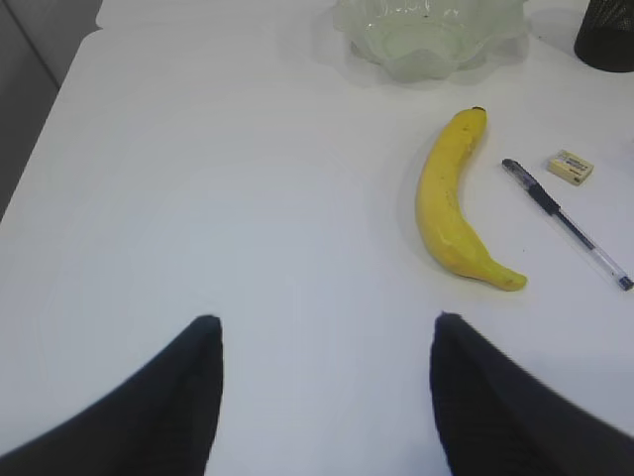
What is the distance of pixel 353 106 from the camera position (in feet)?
1.729

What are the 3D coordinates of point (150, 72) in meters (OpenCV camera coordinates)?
(-0.202, -0.180, 0.593)

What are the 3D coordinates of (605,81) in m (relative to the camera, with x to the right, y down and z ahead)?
(0.306, -0.148, 0.521)

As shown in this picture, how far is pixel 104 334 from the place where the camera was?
0.380m

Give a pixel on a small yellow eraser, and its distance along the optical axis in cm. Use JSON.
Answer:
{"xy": [571, 167], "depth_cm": 43.7}

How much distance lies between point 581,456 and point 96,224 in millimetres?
453

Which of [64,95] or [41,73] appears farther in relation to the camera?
[41,73]

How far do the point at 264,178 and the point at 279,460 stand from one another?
0.252 meters

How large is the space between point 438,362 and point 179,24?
656mm

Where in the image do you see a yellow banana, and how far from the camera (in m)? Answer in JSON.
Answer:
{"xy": [450, 203], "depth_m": 0.390}

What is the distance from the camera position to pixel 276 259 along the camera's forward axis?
0.412 meters

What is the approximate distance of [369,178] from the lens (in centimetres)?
46.1

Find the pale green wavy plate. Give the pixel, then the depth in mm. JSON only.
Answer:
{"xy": [431, 36], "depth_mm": 596}

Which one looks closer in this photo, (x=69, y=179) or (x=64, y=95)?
(x=69, y=179)

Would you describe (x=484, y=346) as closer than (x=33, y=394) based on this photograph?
Yes

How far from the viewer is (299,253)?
0.413 m

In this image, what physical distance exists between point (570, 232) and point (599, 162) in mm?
94

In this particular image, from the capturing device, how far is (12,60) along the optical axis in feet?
4.150

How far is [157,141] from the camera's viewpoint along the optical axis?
1.689 ft

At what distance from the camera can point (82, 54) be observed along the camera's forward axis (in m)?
0.627
